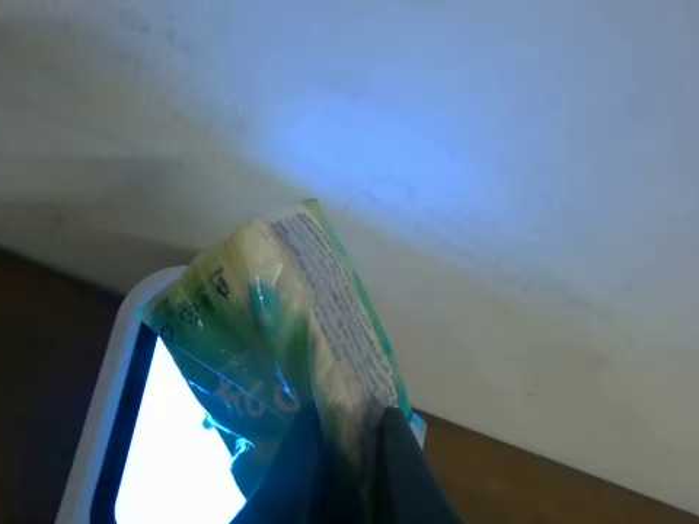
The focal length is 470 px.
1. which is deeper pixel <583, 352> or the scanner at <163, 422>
pixel <583, 352>
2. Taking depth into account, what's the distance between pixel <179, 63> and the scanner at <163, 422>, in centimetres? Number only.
12.0
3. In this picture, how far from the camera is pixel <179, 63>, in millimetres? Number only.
160
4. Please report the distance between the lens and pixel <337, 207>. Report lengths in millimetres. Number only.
192
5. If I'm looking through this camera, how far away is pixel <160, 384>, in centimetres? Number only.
15.3
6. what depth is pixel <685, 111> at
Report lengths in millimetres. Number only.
149
